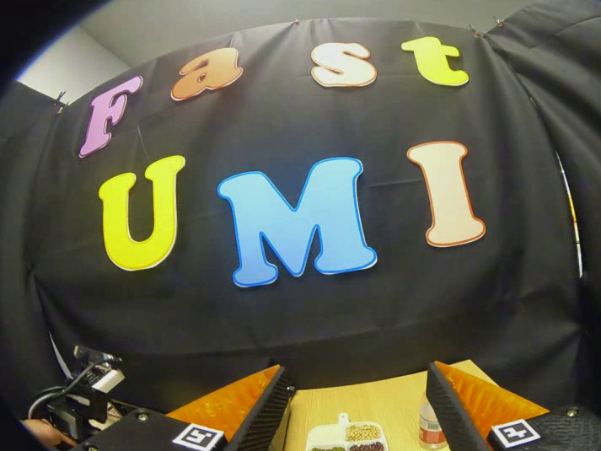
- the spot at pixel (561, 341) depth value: 426 mm
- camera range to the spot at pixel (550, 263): 476 mm
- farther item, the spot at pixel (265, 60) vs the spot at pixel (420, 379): the spot at pixel (265, 60)
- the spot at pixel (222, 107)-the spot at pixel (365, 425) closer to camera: the spot at pixel (365, 425)
